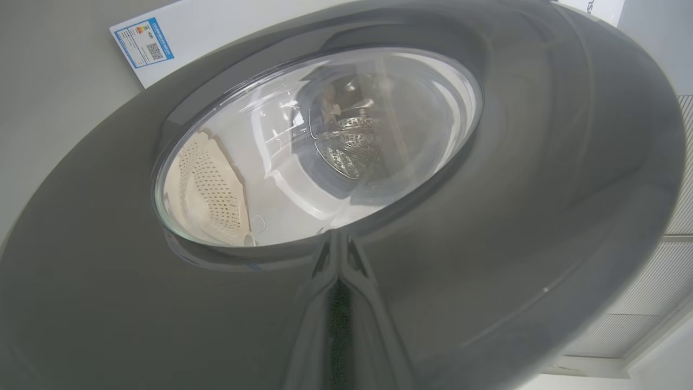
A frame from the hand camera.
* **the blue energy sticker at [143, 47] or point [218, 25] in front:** point [218, 25]
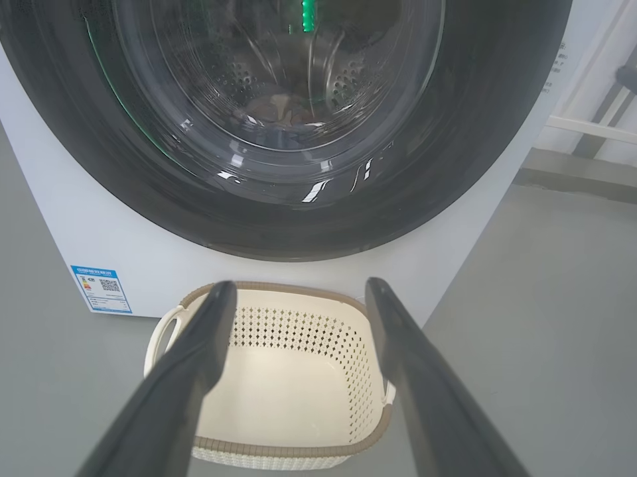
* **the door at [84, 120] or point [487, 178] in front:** the door at [84, 120]
